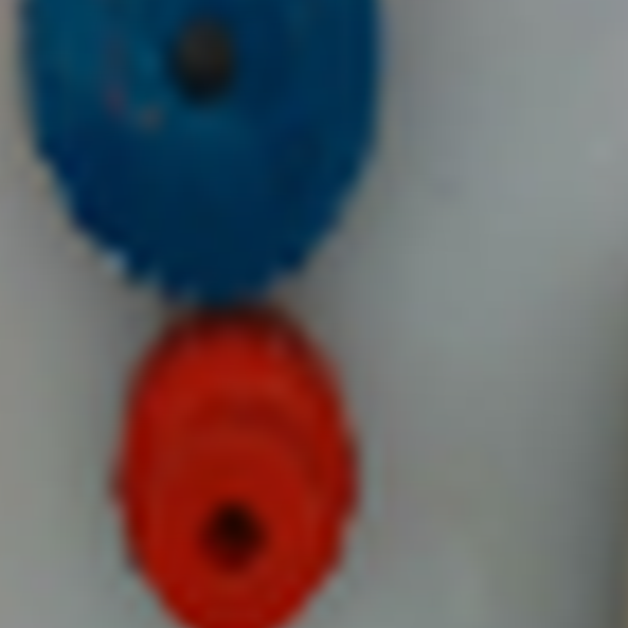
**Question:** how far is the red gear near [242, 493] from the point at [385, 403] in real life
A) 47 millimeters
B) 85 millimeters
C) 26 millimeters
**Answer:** A

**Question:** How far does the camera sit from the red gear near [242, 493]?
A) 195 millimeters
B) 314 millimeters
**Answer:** B

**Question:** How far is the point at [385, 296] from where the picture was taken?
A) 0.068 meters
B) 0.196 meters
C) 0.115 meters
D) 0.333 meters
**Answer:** D

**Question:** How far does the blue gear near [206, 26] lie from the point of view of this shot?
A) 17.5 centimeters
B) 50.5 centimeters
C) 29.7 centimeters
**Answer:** C

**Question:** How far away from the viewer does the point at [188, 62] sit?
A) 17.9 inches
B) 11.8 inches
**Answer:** B

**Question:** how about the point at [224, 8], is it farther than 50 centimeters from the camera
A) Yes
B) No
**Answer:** B

